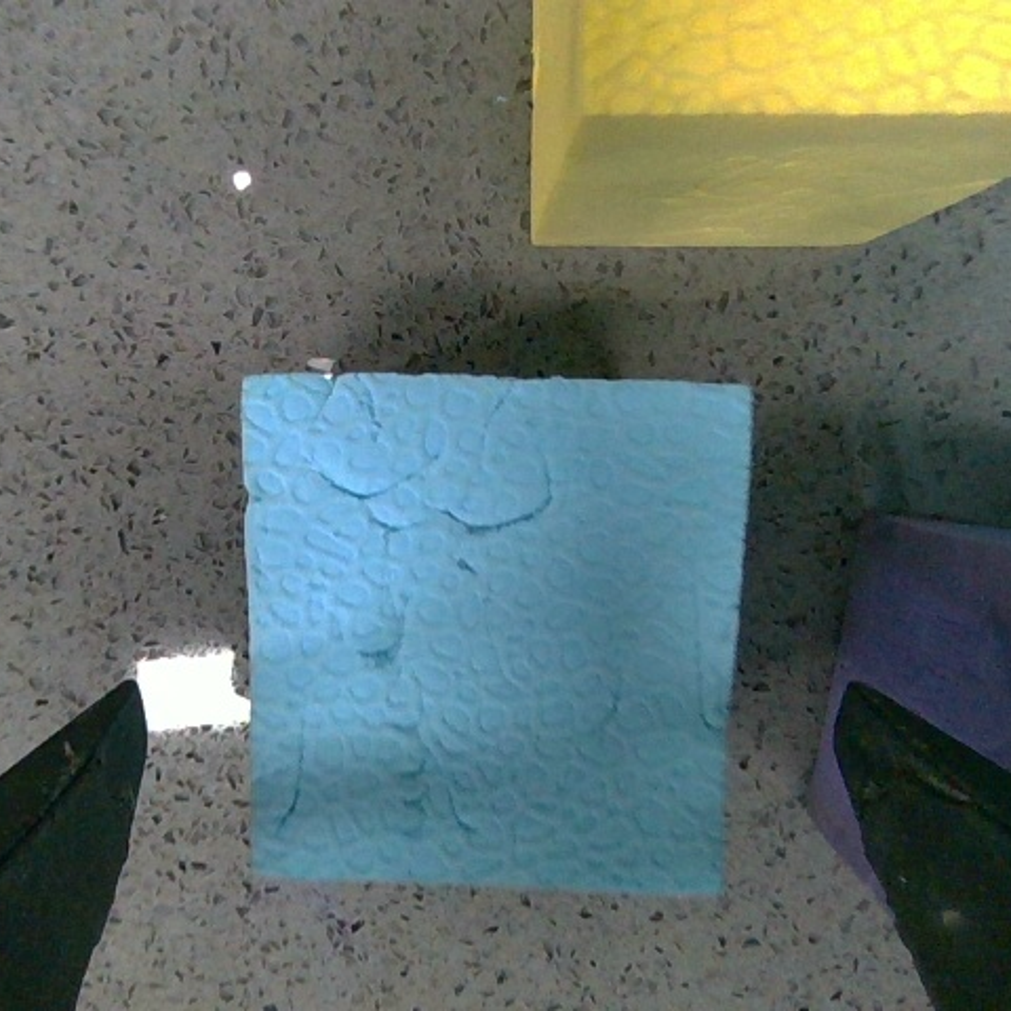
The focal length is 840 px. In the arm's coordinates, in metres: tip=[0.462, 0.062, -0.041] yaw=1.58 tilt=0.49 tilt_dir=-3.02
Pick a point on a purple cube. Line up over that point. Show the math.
Purple cube: at (963, 611)
Where the gripper would land: (471, 703)
Offset right in the picture ≈ 0.066 m
Offset up in the picture ≈ 0.010 m
Picture right, in the arm's axes = (cos(yaw), sin(yaw)) = (cos(1.58), sin(1.58)) = (-0.009, 1.000)
Picture up, in the arm's axes = (-sin(yaw), cos(yaw)) = (-1.000, -0.009)
Move = offset right × picture right + offset up × picture up = 0.066 × (-0.009, 1.000) + 0.010 × (-1.000, -0.009) = (-0.011, 0.066) m
New position = tip + move = (0.462, 0.062) + (-0.011, 0.066) = (0.451, 0.128) m
Length of the move = √((-0.011)² + 0.066²) = 0.067 m
Lined up to begin with (within 0.02 m)? 0.067 ≥ 0.02, so no
